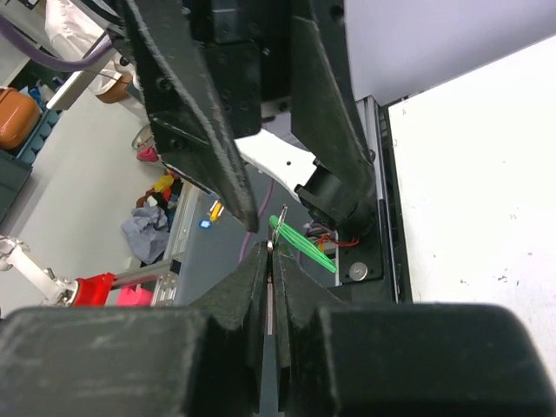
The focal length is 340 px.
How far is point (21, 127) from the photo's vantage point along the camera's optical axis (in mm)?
2020

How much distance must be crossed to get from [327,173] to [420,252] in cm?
17.5

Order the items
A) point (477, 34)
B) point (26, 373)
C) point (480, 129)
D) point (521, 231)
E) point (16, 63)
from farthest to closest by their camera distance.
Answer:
point (16, 63)
point (477, 34)
point (480, 129)
point (521, 231)
point (26, 373)

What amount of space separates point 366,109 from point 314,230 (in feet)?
0.906

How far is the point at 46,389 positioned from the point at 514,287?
47.5 centimetres

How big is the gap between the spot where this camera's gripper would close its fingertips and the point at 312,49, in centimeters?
9.1

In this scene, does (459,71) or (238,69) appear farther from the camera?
(459,71)

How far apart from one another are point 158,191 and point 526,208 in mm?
2446

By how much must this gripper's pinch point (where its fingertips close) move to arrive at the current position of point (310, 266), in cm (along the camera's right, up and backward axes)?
(6.2, -8.3, -44.2)

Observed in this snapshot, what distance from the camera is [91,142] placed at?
242.3 centimetres

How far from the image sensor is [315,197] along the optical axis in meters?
0.458

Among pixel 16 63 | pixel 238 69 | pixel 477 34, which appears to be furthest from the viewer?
pixel 16 63

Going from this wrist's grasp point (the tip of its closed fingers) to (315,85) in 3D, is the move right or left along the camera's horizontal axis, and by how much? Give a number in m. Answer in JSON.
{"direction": "right", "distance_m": 0.021}

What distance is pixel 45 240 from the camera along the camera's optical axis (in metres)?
2.010

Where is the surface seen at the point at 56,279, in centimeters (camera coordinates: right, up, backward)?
(-56.2, -18.4, -86.8)

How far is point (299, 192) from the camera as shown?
1.525ft

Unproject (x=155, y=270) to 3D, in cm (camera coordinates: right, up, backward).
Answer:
(-30.2, -15.8, -85.1)

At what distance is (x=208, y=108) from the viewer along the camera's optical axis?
0.128 meters

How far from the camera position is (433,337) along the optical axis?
0.032 meters

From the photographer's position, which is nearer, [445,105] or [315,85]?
[315,85]

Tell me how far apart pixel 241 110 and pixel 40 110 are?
2632 mm

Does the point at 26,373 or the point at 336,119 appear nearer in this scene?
the point at 26,373

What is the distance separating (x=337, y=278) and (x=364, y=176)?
1.398 ft

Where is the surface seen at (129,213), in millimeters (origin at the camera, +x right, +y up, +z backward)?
(-1083, -44, -2509)

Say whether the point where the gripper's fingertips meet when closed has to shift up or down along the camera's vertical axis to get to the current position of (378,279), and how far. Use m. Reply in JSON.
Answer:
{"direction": "down", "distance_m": 0.086}

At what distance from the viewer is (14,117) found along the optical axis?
78.42 inches

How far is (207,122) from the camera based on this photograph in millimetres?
128
